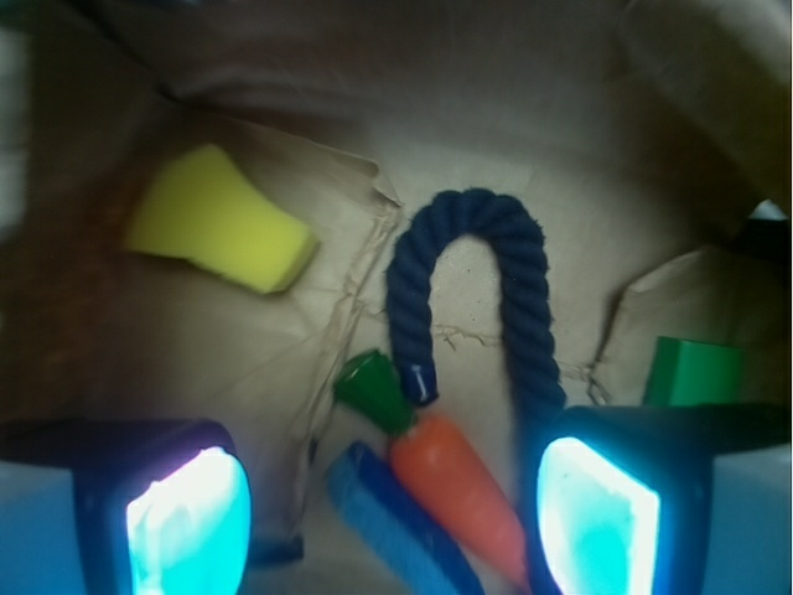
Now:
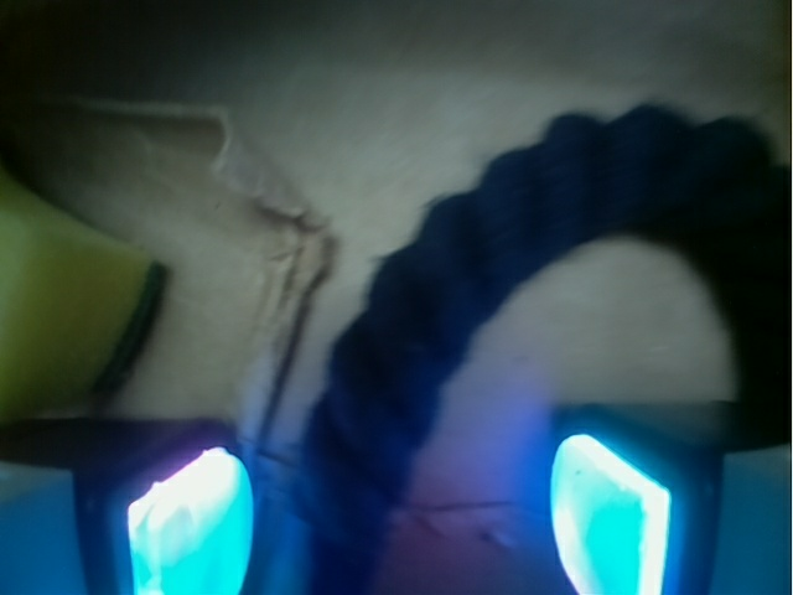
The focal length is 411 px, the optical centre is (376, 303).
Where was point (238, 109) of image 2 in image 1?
[368, 150]
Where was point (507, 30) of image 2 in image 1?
[484, 134]
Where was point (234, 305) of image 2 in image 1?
[358, 233]
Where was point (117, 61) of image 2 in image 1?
[312, 116]
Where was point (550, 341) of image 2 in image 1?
[483, 264]
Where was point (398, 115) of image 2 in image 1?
[434, 163]
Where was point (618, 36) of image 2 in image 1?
[529, 142]
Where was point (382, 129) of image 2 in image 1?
[427, 168]
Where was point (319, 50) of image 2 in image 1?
[405, 130]
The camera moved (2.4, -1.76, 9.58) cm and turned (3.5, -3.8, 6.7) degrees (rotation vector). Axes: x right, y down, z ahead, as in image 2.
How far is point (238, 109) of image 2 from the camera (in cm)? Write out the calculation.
Same point in image 1: (368, 150)
Lens distortion: small
Corrected for the turn = (368, 150) rotated by (-3.5, 3.8, -6.7) degrees = (379, 178)
Disparity in x = 379 - 238 = 141 px
Pixels from centre = 379 - 376 = 3 px
Depth = (focal length · move right - pixels from centre · move ahead) / disparity = (411 · 2.4 - 3 · 9.58) / 141 = (986.4 - 28.74) / 141 = 957.66 / 141 = 6.8 cm
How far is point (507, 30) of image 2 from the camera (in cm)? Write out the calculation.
Same point in image 1: (484, 134)
Lens distortion: too large to triangulate
Depth by eye ≈ 6.3 cm
